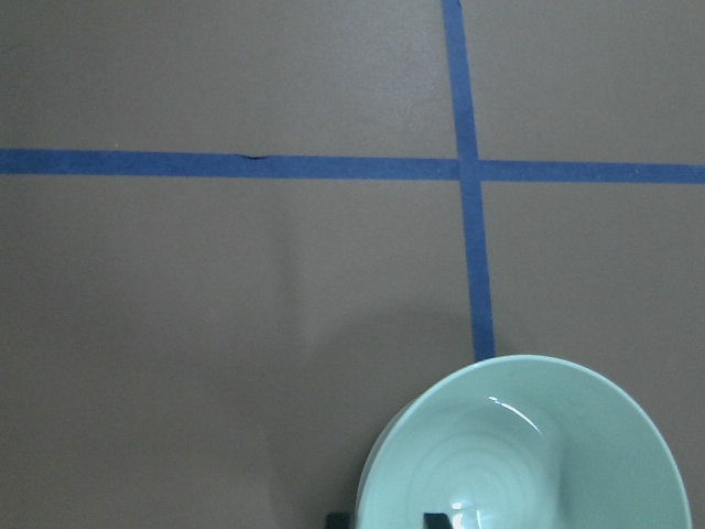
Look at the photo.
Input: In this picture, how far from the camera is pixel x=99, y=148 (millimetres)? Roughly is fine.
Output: 206mm.
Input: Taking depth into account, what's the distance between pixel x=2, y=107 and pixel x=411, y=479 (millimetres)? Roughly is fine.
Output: 221mm.
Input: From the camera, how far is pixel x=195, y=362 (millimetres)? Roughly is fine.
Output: 200mm.
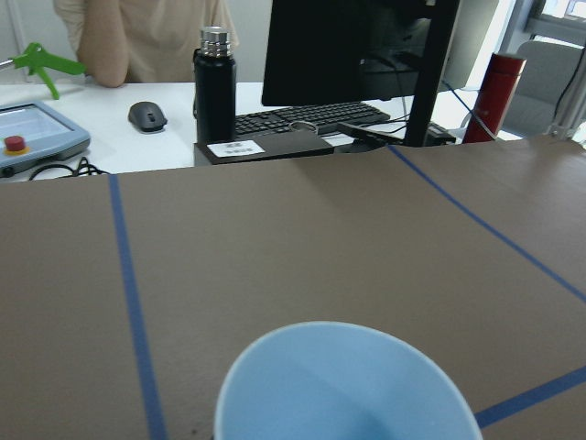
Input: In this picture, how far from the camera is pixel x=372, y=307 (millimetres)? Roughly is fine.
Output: 368mm.
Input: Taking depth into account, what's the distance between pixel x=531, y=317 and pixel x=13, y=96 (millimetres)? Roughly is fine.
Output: 1030mm.
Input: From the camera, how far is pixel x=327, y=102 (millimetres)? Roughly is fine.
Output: 720mm.
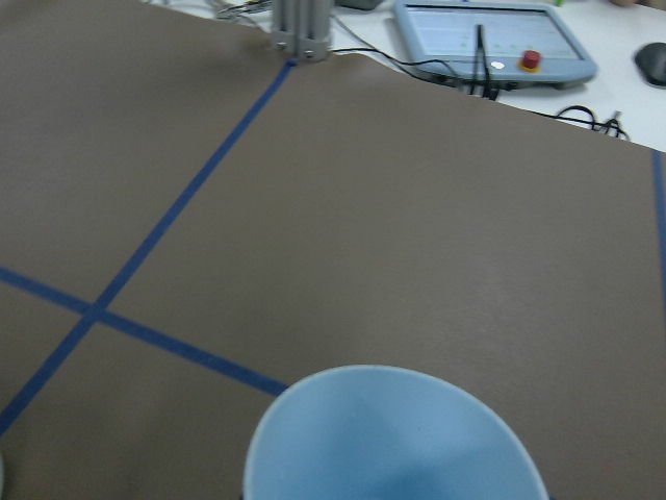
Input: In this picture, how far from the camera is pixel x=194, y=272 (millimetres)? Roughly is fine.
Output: 360mm.
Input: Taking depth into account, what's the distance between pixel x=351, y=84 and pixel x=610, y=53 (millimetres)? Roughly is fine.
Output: 577mm.
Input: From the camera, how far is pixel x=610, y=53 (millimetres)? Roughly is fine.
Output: 835mm.
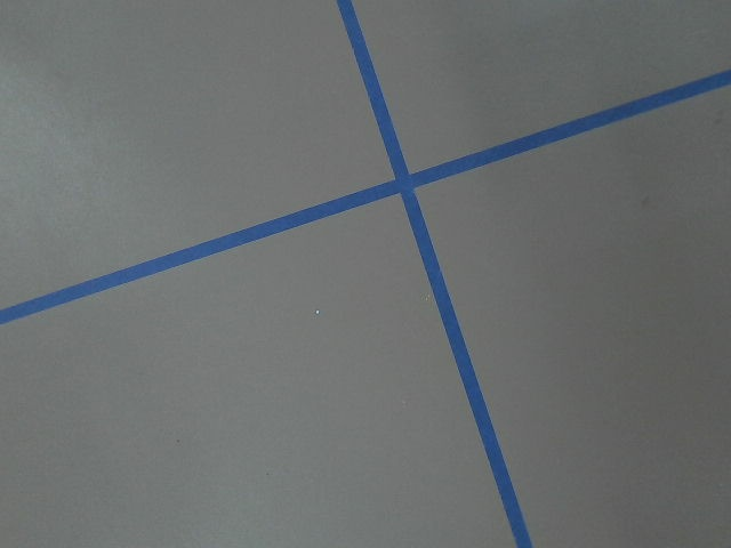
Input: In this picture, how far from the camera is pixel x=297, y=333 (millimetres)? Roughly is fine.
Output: 381mm.
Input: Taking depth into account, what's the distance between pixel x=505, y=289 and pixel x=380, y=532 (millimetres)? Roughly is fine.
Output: 193mm.
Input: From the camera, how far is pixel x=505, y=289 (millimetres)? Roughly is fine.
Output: 375mm.
